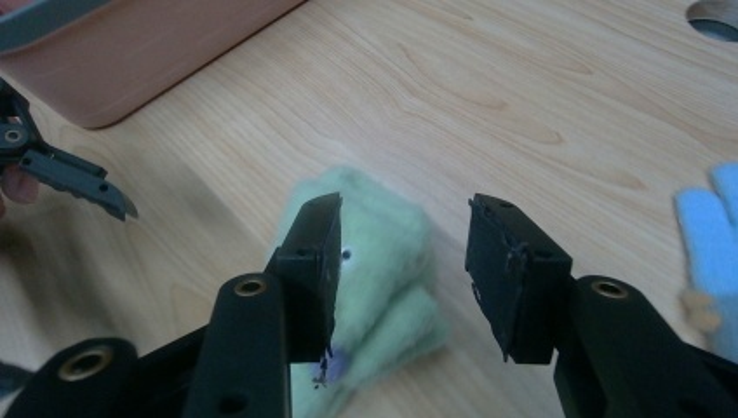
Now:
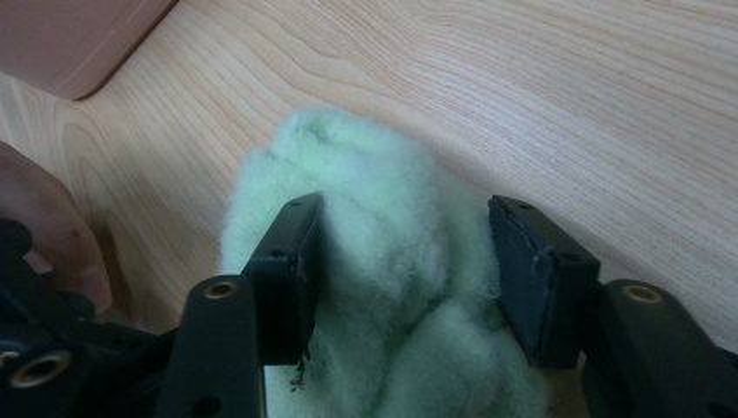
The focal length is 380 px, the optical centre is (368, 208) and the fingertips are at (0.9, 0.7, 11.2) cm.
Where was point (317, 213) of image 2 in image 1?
[336, 213]
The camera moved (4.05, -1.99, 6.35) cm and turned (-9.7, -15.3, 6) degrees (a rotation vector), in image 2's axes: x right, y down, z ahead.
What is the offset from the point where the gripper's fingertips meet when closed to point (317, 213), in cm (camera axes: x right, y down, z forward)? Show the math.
Same point in image 1: (336, 213)
Lens distortion: small
With the camera's turn undone = (336, 213) rotated by (9.7, 15.3, -6) degrees = (436, 146)
Disparity in x = 436 − 317 = 119 px
Pixels from centre = 436 − 368 = 68 px
Depth = (focal length × move right − pixels from centre × move ahead) ÷ disparity = (380 × 4.05 − 68 × 6.35) ÷ 119 = (1539 − 431.8) ÷ 119 = 1107.2 ÷ 119 = 9.3 cm
Right of the camera = (x − centre x) × depth ÷ focal length = (317 − 368) × 9.3 ÷ 380 = -1.2 cm
Down from the camera = (y − centre y) × depth ÷ focal length = (213 − 208) × 9.3 ÷ 380 = 0.1 cm
Offset = (right, down, depth) − fingertips = (-1.2, 0.1, 9.3) − (0.9, 0.7, 11.2) = (-2.1, -0.6, -1.9) cm
Between the fingers? maybe
